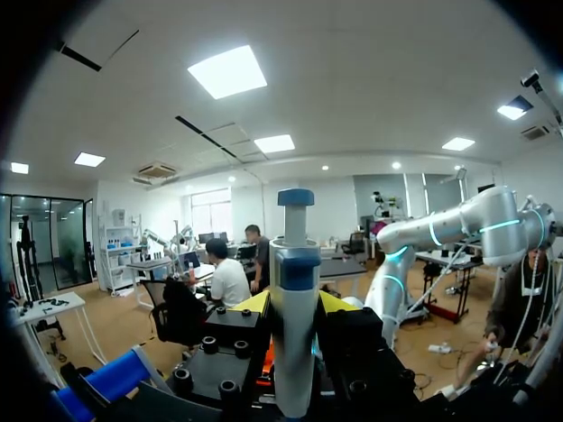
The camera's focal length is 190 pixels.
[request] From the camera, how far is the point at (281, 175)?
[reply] Approx. 4.92 m.
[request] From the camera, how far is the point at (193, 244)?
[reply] Approx. 3.20 m.
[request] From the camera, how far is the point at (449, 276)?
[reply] Approx. 2.54 m.
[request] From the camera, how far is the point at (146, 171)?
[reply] Approx. 3.34 m.
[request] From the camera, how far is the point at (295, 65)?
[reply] Approx. 1.37 m.
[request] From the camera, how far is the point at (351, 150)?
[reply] Approx. 3.55 m.
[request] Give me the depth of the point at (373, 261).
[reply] Approx. 4.31 m.
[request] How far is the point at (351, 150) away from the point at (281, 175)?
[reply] Approx. 1.97 m.
